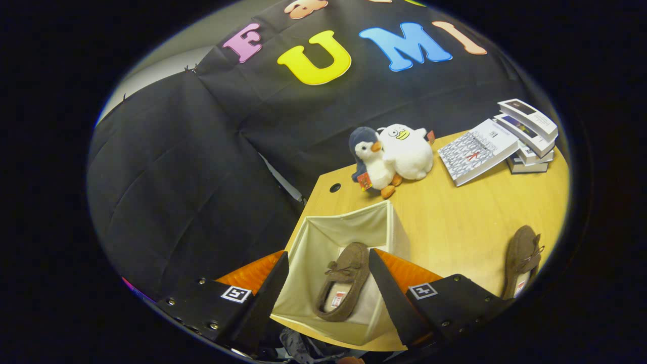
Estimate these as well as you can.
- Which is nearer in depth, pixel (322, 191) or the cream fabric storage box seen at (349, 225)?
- the cream fabric storage box seen at (349, 225)
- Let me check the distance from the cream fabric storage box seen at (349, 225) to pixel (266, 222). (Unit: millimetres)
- 749 mm
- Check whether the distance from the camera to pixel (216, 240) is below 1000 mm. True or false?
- true
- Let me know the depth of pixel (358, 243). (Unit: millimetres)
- 360 mm
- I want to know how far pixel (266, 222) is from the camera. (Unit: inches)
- 36.6 in
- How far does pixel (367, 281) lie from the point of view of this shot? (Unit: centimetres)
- 29.5 cm
